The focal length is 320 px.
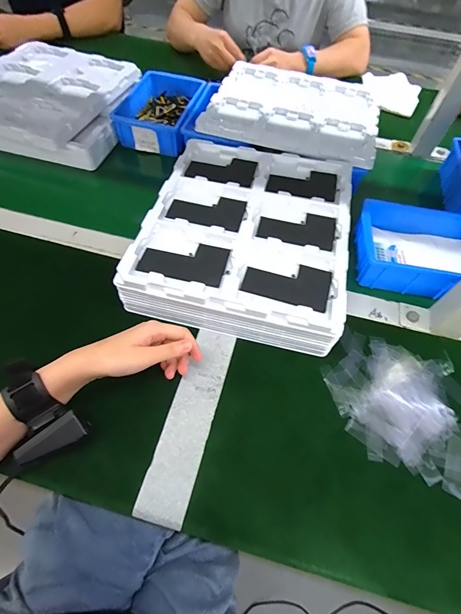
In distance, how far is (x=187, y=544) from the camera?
1.472 feet

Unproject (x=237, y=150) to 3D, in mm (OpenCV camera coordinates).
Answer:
(12, -266, 536)

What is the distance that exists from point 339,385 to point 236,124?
0.476m

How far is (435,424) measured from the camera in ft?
1.217

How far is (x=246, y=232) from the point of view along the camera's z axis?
0.434m

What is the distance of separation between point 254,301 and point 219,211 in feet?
0.535

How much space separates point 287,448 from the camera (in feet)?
1.162

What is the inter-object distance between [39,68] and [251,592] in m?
1.376

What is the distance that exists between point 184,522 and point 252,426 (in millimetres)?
115

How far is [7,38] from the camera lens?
35.16 inches

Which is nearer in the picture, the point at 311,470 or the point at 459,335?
the point at 311,470

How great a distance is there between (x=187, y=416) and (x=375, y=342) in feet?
0.861

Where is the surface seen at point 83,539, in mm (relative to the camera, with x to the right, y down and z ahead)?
(-186, 293, 397)

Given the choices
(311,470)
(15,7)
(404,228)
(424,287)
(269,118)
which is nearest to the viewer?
(311,470)

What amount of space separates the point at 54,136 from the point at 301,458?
655 mm

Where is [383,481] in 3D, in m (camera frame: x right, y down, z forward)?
(0.165, 0.188, 0.340)

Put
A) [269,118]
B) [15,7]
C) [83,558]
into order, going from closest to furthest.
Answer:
1. [83,558]
2. [269,118]
3. [15,7]

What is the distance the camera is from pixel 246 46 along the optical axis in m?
0.908

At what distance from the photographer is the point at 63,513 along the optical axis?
414 millimetres

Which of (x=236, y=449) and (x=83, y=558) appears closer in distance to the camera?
(x=236, y=449)

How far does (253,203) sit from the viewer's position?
18.29 inches

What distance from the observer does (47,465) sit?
12.94 inches

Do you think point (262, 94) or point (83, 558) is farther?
point (262, 94)
